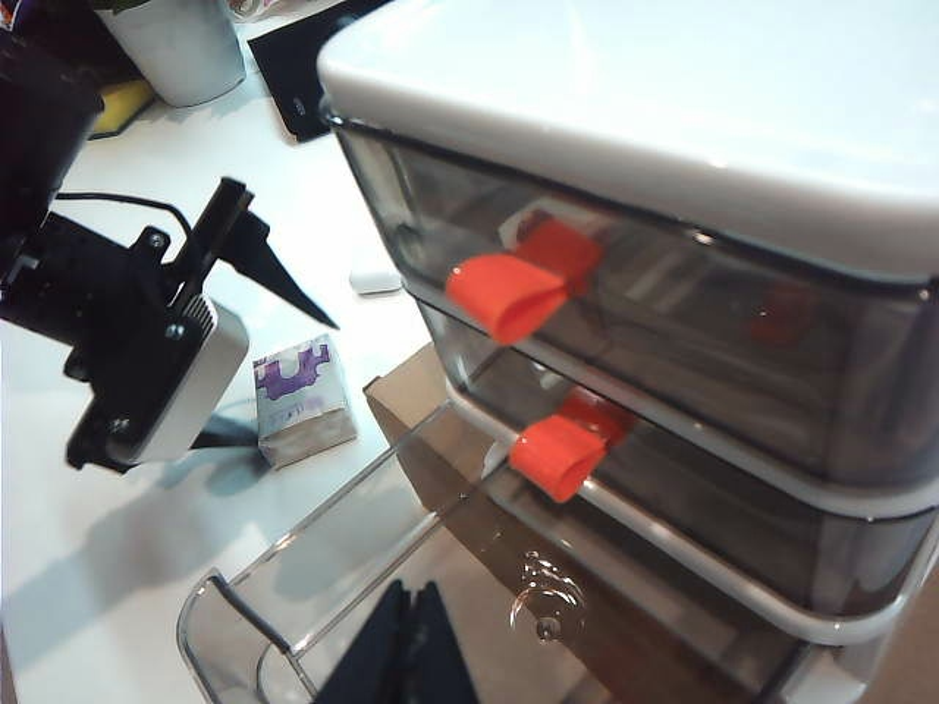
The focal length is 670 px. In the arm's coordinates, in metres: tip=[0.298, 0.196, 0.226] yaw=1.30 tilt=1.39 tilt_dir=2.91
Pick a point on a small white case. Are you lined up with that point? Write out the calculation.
Small white case: pixel (374, 276)
Spot straight below the gripper: below the picture
Gap right in the picture ~ -0.110 m
Gap up in the picture ~ 0.352 m
Picture right, in the arm's axes = (cos(yaw), sin(yaw)) = (cos(1.30), sin(1.30)) = (0.267, 0.964)
Picture up, in the arm's axes = (-sin(yaw), cos(yaw)) = (-0.964, 0.267)
Move = gap right * picture right + gap up * picture up = -0.110 * (0.267, 0.964) + 0.352 * (-0.964, 0.267) = (-0.369, -0.012) m
Goal = tip + move = (0.298, 0.196) + (-0.369, -0.012) = (-0.071, 0.184) m
Distance to move = sqrt((-0.369)**2 + (-0.012)**2) = 0.369 m
Lined up (within 0.02 m)? 0.369 >= 0.02, so no
